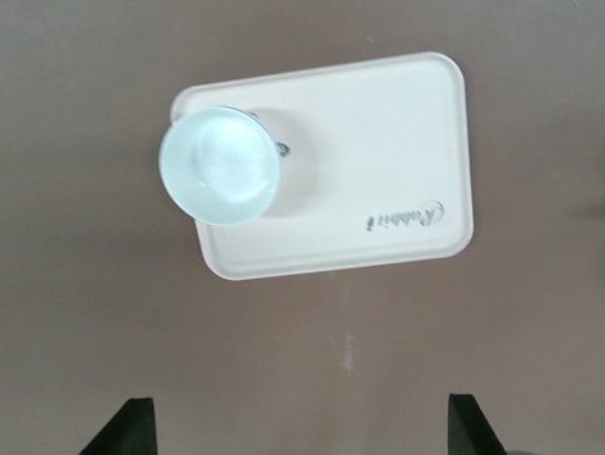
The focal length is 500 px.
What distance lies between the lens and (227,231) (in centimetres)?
57.5

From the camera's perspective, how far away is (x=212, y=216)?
0.52 m

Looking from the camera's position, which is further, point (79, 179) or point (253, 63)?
point (79, 179)

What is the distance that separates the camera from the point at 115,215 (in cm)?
58.5

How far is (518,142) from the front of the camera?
1.669 ft

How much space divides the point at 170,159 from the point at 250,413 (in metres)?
0.35

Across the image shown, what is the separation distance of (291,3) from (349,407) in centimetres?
48.4

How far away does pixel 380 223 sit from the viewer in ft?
1.81

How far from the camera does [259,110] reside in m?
0.53

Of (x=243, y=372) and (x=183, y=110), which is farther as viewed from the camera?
(x=243, y=372)

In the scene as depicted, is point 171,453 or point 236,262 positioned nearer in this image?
point 236,262

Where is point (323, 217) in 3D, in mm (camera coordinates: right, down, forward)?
(24, -11, 557)

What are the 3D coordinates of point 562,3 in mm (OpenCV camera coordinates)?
(254, -220, 461)

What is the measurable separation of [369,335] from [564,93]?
1.140ft

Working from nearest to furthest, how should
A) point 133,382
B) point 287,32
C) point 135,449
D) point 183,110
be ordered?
point 135,449
point 287,32
point 183,110
point 133,382

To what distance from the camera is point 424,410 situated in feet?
2.06

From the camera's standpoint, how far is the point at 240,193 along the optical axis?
0.54 metres

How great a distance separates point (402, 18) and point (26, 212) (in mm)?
477

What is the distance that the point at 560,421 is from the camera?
61.4cm

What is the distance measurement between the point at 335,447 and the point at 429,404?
0.464 ft

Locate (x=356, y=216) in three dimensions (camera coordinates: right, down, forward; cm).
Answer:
(6.1, -1.2, 55.2)

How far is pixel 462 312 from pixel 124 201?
1.360 feet

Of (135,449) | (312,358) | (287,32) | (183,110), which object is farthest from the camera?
(312,358)
